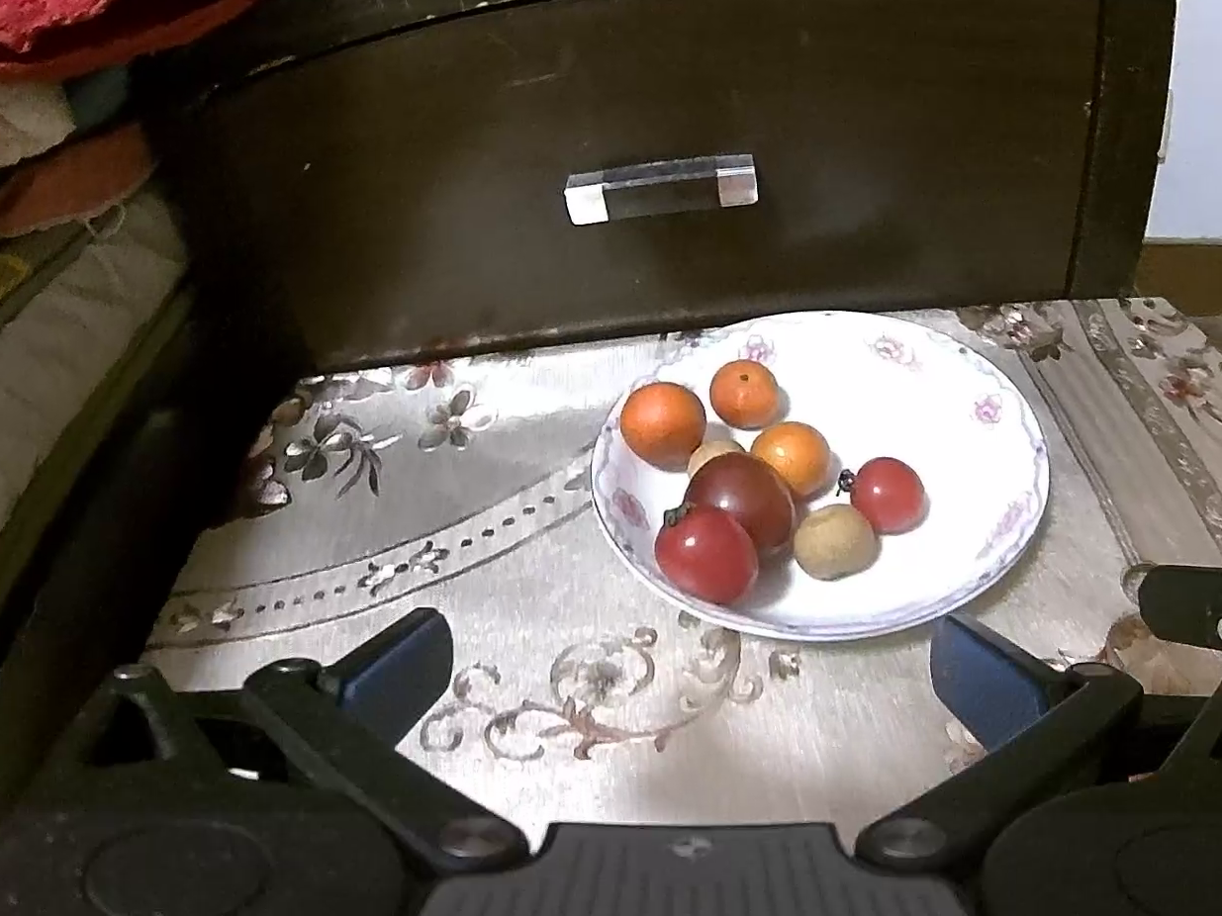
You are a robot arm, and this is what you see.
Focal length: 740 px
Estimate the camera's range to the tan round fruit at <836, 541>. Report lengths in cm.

25.2 cm.

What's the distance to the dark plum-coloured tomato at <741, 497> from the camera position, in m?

0.252 m.

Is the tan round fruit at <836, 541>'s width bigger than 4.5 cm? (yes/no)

No.

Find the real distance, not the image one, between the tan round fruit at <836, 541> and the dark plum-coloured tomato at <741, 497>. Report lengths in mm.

37 mm.

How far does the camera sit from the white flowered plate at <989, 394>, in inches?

11.6 in.

